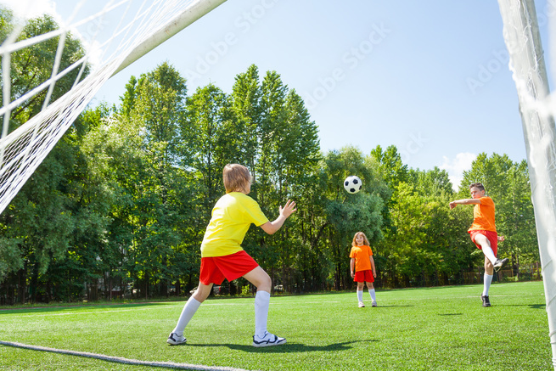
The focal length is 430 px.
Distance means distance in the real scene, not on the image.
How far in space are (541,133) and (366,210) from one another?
29.2 meters

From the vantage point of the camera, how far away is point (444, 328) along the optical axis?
4.39 metres

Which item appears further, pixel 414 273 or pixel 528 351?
pixel 414 273

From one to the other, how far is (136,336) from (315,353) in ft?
8.45

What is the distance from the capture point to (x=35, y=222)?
1948 cm

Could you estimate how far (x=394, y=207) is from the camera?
42190 mm

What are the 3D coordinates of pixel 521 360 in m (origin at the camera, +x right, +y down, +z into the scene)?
(1.59, 1.14, 2.70)

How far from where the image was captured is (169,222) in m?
28.4

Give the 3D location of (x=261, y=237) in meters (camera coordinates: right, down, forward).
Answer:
(-1.20, 3.92, 31.70)

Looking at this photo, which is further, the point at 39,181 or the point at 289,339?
the point at 39,181

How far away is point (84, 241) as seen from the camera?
24.5 meters

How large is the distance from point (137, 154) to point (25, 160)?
26.0 meters

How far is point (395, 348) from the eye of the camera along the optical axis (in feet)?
11.1

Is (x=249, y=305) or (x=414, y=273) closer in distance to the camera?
(x=249, y=305)

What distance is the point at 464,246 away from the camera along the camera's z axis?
138ft

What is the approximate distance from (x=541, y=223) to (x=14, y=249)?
807 inches

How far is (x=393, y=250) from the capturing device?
130 ft

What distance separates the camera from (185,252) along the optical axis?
93.1 ft

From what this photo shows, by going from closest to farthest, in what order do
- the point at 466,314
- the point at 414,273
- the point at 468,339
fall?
the point at 468,339
the point at 466,314
the point at 414,273

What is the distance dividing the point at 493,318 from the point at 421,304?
12.0 feet

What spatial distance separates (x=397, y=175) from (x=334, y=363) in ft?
155

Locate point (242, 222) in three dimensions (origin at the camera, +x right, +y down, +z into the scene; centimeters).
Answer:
(-37, 39, 440)

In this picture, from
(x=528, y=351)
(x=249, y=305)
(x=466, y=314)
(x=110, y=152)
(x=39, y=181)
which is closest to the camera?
(x=528, y=351)
